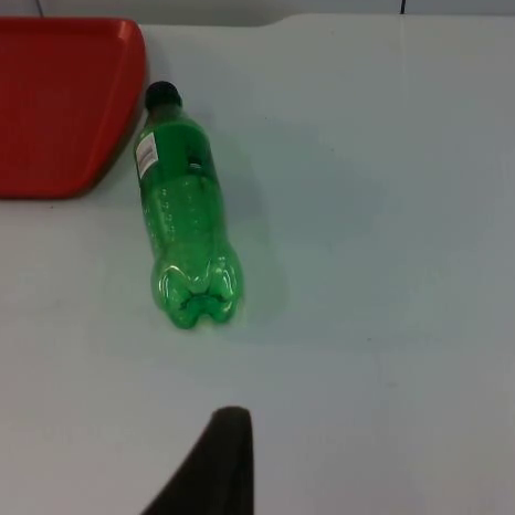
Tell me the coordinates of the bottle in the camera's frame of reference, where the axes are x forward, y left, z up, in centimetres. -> (44.7, 5.7, -0.7)
